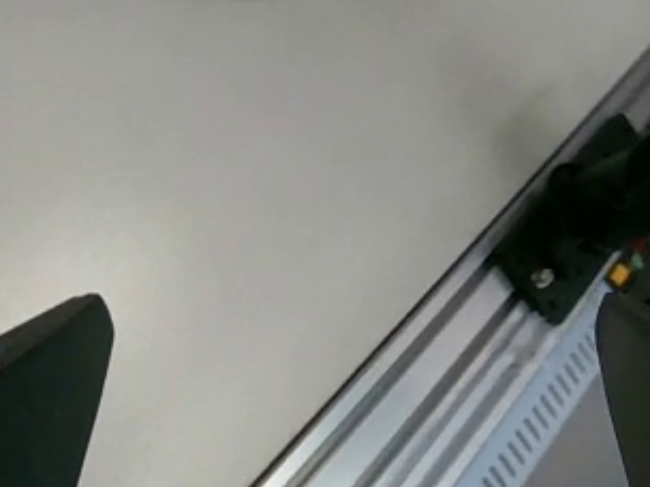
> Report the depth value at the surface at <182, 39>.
Approximately 19.4 inches.
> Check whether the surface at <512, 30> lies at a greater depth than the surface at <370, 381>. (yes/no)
yes
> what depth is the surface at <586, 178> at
It's roughly 22.6 inches from the lens.
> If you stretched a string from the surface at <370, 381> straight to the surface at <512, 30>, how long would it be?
~12.2 inches
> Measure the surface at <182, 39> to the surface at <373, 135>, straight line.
I'd say 5.4 inches.
